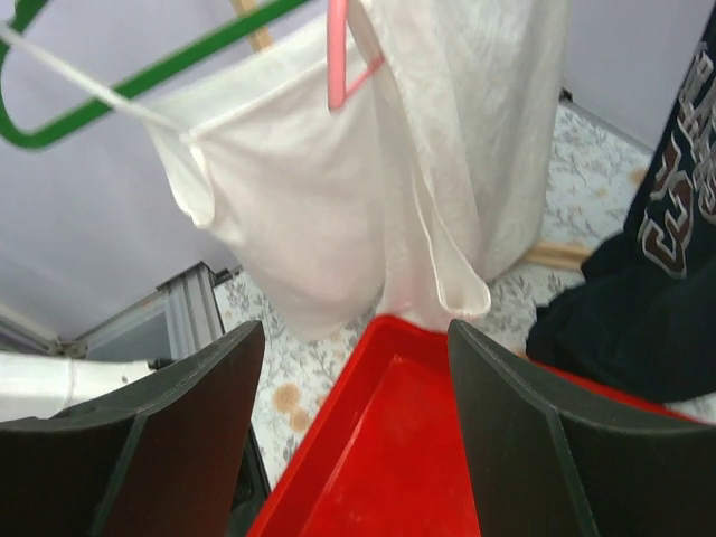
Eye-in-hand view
Tell me how far it is between the surface at 568,213 and the surface at 492,413. Measure in cm.
approximately 62 cm
Tell me how far into the scene the surface at 351,510 sits, measured from the camera. Measure in cm.
approximately 48 cm
Depth estimate for the surface at 687,323, please. Measure in cm.
approximately 32 cm
For this image, determine the depth of the surface at 365,358. Measure in cm.
approximately 52 cm
I'm trying to tell which is farther from the camera, the surface at 568,213 or the surface at 492,413.
the surface at 568,213
